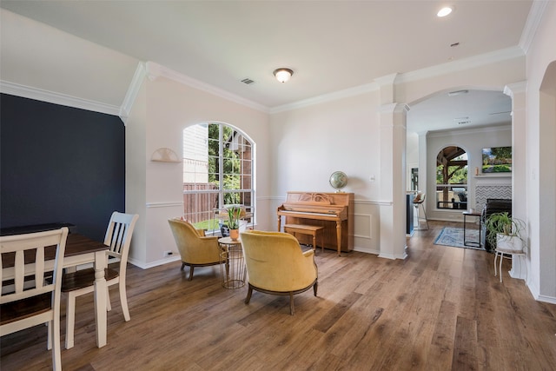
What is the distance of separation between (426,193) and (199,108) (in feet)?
25.6

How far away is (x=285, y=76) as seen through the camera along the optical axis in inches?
157

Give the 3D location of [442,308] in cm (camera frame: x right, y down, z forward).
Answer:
(169, 126, 260)

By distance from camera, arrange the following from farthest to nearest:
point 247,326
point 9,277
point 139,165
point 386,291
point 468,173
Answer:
1. point 468,173
2. point 139,165
3. point 386,291
4. point 247,326
5. point 9,277

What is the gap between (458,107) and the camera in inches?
227

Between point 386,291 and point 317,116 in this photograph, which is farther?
point 317,116

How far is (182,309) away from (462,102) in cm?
654

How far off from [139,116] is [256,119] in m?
2.53

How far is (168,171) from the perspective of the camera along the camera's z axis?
416 centimetres

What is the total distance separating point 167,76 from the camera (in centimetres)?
407

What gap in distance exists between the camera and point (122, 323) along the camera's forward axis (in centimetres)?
234

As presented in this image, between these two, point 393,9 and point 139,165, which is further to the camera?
point 139,165

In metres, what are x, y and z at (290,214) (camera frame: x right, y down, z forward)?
(0.25, 0.56, 4.94)

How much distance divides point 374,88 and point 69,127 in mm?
5031

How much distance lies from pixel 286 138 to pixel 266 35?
9.55 feet

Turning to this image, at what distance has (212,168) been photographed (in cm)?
508

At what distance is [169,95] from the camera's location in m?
4.14

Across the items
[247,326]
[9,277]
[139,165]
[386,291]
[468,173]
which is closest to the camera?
[9,277]

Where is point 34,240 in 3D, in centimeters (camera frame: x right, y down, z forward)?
(-147, 33, 153)

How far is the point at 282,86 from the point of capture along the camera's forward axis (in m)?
4.72

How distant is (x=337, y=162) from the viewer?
5102 millimetres

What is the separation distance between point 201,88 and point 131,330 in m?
3.86

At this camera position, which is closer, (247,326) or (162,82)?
(247,326)
